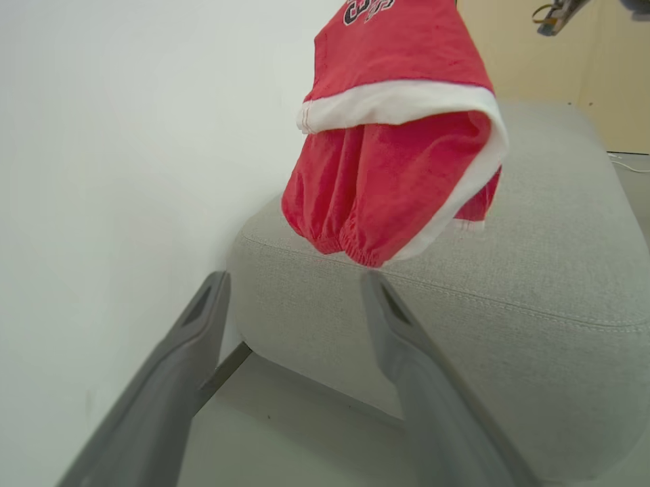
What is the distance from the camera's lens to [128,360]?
46.3 centimetres

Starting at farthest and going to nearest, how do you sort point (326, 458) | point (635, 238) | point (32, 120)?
point (326, 458), point (635, 238), point (32, 120)

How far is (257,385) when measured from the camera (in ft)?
2.138

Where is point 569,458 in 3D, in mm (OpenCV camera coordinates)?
(261, 230, 362)

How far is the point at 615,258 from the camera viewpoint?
0.359m

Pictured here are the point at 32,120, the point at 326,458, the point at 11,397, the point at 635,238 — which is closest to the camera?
the point at 32,120

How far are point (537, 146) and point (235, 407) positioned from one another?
29.22 inches

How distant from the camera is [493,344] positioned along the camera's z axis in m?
0.349

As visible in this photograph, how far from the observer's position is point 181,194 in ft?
1.554

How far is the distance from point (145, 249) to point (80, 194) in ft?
0.382

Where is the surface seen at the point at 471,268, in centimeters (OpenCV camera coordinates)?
(15.8, 2.7, 36.9)

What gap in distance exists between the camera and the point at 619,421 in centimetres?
32.7

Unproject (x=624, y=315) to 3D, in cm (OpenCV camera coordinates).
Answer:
(28.1, 6.8, 32.0)

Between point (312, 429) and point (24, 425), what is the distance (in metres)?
0.412

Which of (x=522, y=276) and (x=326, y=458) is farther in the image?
(x=326, y=458)

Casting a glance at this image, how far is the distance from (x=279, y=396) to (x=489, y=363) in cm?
41.2

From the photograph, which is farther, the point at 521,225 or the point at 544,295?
the point at 521,225

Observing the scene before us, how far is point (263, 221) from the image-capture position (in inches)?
19.89

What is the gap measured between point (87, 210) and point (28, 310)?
0.127 m

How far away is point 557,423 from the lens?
34.6cm

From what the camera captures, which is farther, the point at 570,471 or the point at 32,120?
the point at 570,471

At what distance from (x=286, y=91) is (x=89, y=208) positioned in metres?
0.409

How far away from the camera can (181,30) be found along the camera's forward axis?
410 millimetres
